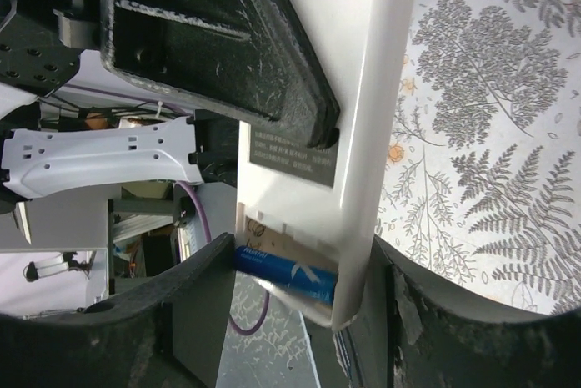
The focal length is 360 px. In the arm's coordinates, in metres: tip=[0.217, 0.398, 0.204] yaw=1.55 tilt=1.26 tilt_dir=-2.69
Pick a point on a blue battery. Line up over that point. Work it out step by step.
Blue battery: at (308, 280)
Where the gripper would land: (522, 238)
Error right in the image ≈ 0.029 m, ignoring height (the point only appears left of the landing spot because of the viewpoint)
Error up in the image ≈ -0.014 m
Image right, in the arm's axes = (cos(yaw), sin(yaw)) = (cos(1.55), sin(1.55)) = (0.021, 1.000)
Image up, in the arm's axes = (-sin(yaw), cos(yaw)) = (-1.000, 0.021)
Move = error right × image right + error up × image up = 0.029 × (0.021, 1.000) + (-0.014) × (-1.000, 0.021) = (0.015, 0.029) m
Goal = tip + move = (0.217, 0.398) + (0.015, 0.029) = (0.232, 0.427) m
Length of the move = √(0.015² + 0.029²) = 0.033 m
Lined up before the move (within 0.02 m)? 0.033 ≥ 0.02, so no
